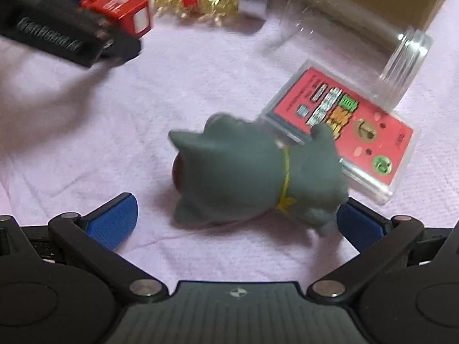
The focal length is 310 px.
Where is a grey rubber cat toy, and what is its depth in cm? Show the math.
Position in the image: (231, 172)
Edges: (173, 167), (344, 177)
Size in the image = √((344 − 173)² + (177 − 167)²) = 171 px
Actual size ≈ 6.6 cm
Depth = focal length × actual size ÷ size in the image = 310 × 6.6 ÷ 171 = 12.0 cm
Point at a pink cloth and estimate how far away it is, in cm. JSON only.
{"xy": [62, 136], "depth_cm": 17.0}
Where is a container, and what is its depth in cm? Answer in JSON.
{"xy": [318, 14], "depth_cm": 18.2}
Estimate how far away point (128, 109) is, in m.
0.181
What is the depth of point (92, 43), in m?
0.134
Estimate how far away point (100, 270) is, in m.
0.060
